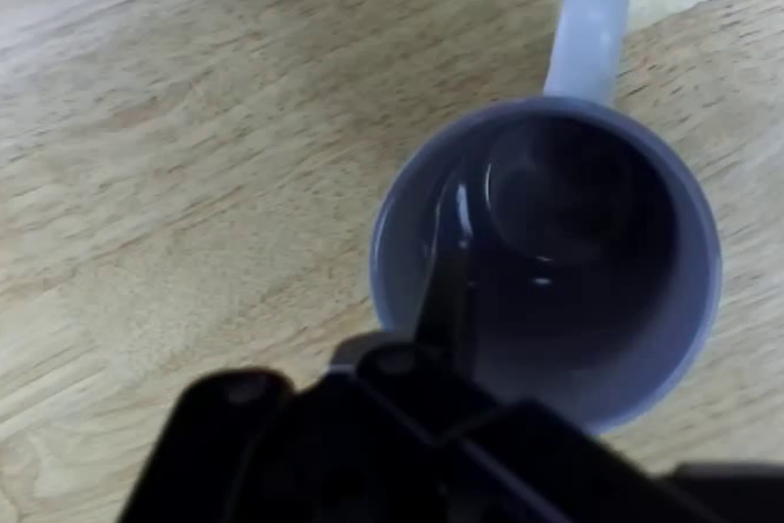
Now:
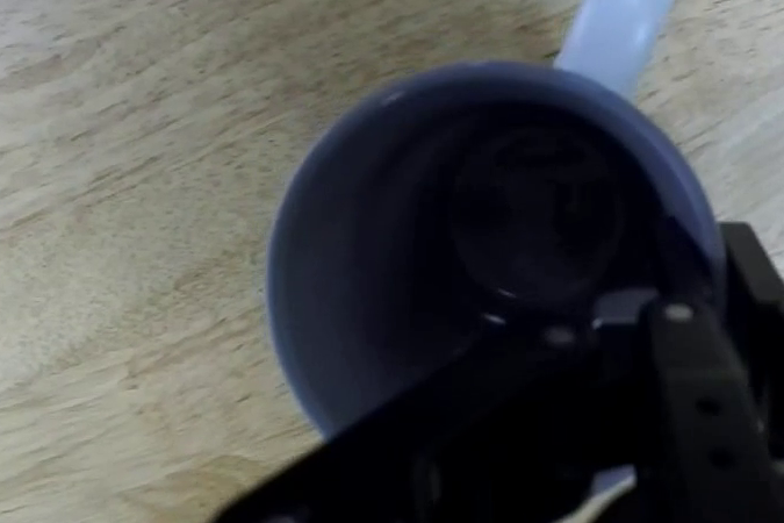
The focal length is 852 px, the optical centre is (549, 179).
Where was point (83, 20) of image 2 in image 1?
[176, 66]
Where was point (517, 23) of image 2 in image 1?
hidden
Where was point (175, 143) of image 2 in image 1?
[259, 173]
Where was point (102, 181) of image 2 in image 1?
[196, 208]
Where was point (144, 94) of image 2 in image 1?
[231, 130]
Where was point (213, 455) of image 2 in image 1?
hidden
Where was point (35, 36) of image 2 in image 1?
[134, 81]
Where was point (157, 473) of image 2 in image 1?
hidden
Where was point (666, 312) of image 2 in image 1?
on the gripper
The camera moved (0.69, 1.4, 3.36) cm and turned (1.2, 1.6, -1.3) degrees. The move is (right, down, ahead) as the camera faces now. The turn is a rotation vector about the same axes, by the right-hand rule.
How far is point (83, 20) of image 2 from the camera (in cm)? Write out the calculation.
Match in image 1: (176, 66)
Lens distortion: small
Without the rotation = (176, 66) rotated by (-1.2, -1.6, 1.3) degrees = (151, 74)
Shift in x = 151 - 83 = 68 px
Pixels from centre = 151 - 549 = -398 px
Depth = (focal length * move right - pixels from centre * move ahead) / shift = (852 * 0.69 - (-398) * 3.36) / 68 = (587.88 - (-1337.28)) / 68 = 1925.16 / 68 = 28.3 cm
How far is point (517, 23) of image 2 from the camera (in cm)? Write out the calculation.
Match in image 1: hidden, so can't triangulate
Depth by eye ≈ 28.6 cm
